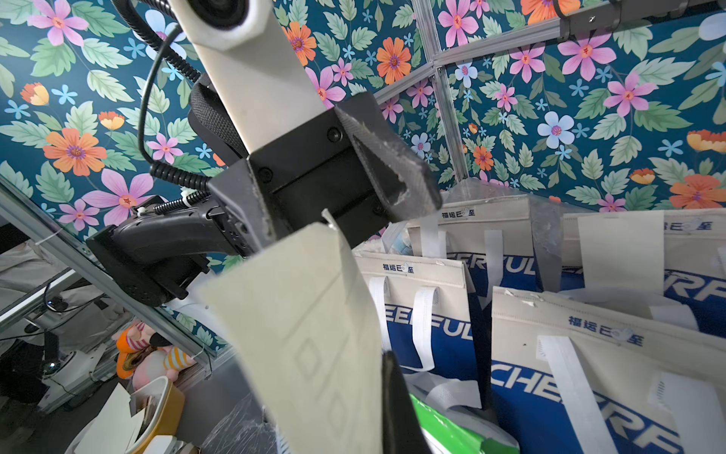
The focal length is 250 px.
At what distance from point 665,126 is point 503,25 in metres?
0.365

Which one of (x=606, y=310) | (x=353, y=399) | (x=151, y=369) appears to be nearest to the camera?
(x=353, y=399)

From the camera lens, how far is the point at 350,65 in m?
0.687

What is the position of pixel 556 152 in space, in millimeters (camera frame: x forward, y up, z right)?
(648, 162, 463)

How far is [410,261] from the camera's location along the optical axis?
1.171ft

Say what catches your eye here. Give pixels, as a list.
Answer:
- sheet (306, 334)

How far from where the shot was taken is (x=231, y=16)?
0.109 m

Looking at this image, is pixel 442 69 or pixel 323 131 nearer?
pixel 323 131

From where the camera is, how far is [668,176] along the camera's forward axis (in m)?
0.487

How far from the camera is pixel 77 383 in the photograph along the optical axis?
3.028ft

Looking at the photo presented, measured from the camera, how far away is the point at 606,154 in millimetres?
557

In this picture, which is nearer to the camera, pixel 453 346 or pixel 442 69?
pixel 453 346

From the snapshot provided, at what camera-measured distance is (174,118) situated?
0.562 m

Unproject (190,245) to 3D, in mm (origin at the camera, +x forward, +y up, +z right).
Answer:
(293, -26, -214)

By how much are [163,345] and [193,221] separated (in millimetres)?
779

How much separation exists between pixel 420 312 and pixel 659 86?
1.803ft

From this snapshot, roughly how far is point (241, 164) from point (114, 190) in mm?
668

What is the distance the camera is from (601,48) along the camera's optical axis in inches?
18.44
